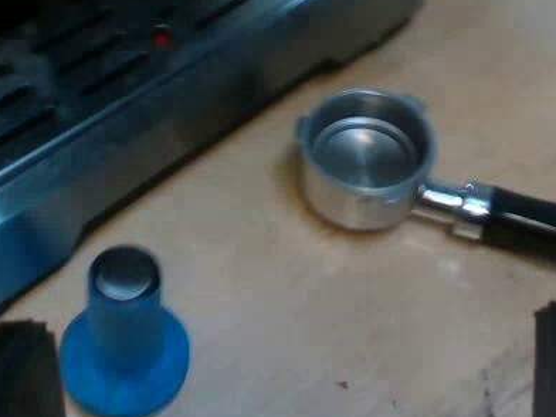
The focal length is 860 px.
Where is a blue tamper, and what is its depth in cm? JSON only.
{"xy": [124, 335], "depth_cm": 29.8}
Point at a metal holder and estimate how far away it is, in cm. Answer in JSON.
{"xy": [366, 158], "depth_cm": 39.8}
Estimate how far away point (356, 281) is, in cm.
38.1
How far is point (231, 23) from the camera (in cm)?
38.7
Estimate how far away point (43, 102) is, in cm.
34.6
